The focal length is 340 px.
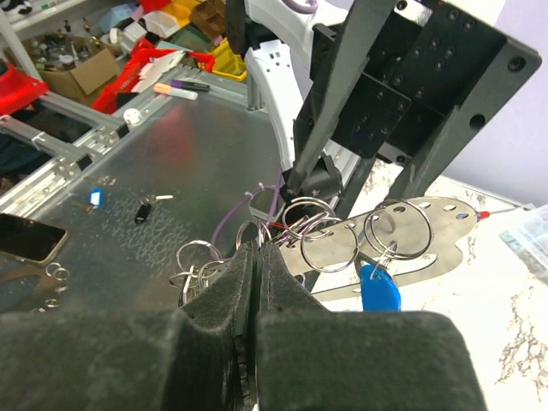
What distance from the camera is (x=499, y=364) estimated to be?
0.483 meters

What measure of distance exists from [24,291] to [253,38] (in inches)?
21.17

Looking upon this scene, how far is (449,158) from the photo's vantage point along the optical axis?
6.90 inches

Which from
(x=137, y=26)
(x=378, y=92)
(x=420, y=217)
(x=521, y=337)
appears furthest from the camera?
(x=137, y=26)

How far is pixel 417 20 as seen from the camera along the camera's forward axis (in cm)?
18.6

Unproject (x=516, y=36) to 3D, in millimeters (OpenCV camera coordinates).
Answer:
(379, -271, 524)

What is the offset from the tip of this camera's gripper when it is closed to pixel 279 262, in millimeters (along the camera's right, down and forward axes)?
(7, -1, -35)

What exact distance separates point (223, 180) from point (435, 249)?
1.888 feet

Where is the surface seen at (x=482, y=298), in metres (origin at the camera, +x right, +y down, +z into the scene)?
(0.338, 0.149, 0.546)

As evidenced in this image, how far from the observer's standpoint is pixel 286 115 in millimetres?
514

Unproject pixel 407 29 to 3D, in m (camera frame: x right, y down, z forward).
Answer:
(0.074, -0.102, 0.189)

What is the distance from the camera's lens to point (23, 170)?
77.4cm

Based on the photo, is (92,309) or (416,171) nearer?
(416,171)

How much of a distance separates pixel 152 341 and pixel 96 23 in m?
2.611

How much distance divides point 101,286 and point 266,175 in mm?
369

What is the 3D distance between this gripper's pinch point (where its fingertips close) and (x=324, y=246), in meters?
0.033

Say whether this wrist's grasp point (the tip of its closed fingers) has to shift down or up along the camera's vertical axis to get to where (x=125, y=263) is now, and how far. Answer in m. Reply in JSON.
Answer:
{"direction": "down", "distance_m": 0.076}

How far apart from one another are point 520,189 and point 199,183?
67.4 cm

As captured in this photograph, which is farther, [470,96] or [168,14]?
[168,14]

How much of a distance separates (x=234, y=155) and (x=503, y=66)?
0.613 m

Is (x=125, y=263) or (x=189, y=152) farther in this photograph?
(x=189, y=152)

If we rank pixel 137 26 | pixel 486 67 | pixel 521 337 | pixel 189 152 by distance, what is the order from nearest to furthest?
pixel 486 67 < pixel 521 337 < pixel 189 152 < pixel 137 26

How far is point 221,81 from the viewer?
91.6 centimetres

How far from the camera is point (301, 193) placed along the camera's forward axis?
0.523m

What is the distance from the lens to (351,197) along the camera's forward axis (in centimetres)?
67.8

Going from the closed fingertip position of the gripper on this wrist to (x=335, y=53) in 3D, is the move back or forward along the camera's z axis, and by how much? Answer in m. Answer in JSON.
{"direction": "forward", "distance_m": 0.035}

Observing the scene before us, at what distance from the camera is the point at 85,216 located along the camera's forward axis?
0.633 metres
